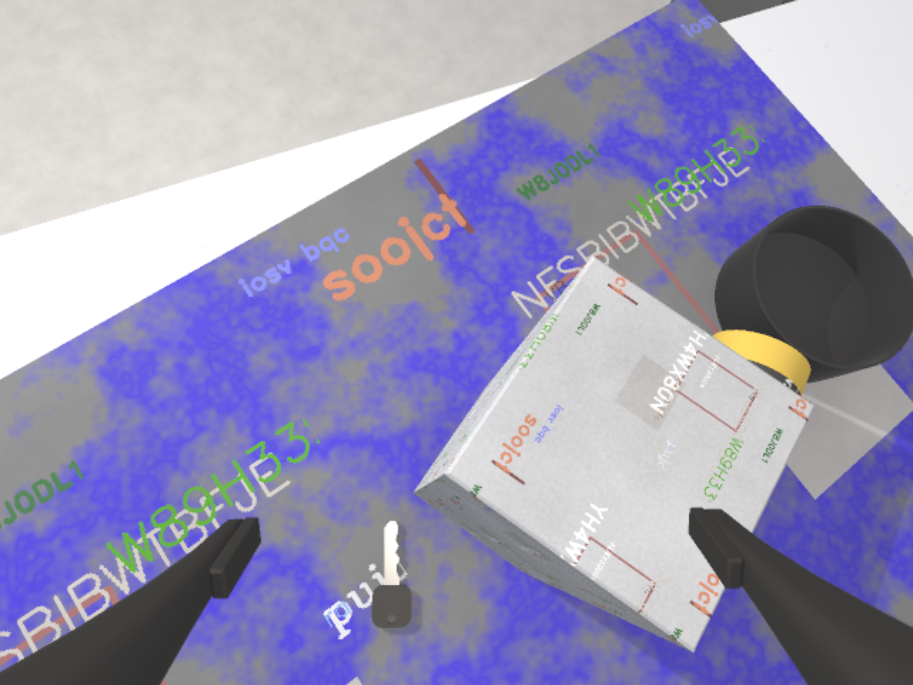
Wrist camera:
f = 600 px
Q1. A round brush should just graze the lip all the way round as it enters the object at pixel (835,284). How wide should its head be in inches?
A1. Roughly 3.4 inches

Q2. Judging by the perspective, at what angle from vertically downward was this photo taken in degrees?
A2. Roughly 17 degrees

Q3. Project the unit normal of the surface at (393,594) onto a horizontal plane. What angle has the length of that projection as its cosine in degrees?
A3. Roughly 90 degrees

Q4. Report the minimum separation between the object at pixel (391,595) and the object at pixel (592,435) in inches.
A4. Roughly 0.6 inches

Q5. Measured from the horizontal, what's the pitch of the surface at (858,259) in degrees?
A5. Roughly 89 degrees

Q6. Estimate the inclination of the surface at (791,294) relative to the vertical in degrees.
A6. Roughly 90 degrees

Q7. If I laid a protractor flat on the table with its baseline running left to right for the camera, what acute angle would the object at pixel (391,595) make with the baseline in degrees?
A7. Roughly 89 degrees

